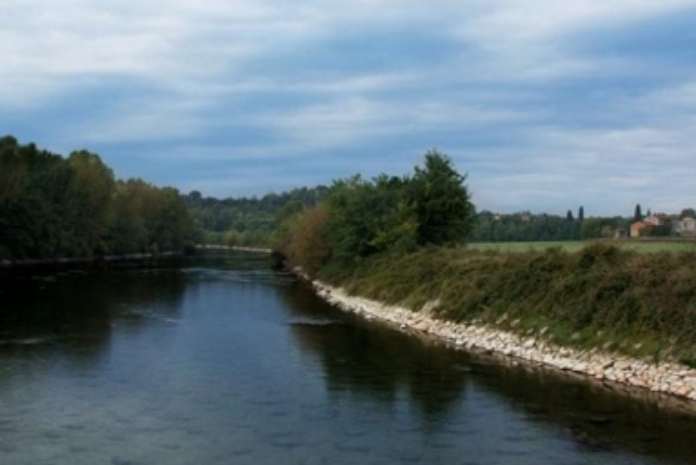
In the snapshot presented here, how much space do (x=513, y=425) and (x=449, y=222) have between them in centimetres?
4221

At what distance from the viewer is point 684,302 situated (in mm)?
26411

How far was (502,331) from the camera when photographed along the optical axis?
35127 mm

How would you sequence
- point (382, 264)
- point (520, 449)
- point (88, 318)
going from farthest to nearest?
point (382, 264), point (88, 318), point (520, 449)

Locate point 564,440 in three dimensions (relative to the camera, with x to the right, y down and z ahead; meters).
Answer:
(5.08, 4.91, 18.61)

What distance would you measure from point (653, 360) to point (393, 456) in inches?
493

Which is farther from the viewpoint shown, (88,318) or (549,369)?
(88,318)

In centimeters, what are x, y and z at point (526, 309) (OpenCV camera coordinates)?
(798, 348, 3536)

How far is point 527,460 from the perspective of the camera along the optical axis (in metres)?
16.9

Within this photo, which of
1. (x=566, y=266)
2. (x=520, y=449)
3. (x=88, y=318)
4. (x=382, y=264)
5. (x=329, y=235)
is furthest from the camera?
(x=329, y=235)

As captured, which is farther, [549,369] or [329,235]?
[329,235]

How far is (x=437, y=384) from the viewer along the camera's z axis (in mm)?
25578

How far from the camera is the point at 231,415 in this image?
20593 millimetres

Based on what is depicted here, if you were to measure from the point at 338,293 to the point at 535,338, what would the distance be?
3270cm

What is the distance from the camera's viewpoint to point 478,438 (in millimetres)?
18719

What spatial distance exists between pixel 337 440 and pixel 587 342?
572 inches

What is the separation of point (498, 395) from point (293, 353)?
1081 centimetres

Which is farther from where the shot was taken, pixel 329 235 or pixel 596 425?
pixel 329 235

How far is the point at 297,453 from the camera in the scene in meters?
17.1

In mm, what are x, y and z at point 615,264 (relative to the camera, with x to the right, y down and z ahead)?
(11123, 1331, 33002)

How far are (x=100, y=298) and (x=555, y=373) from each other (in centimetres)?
3792

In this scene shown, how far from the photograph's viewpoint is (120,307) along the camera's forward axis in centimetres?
4959

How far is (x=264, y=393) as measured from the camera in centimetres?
2378
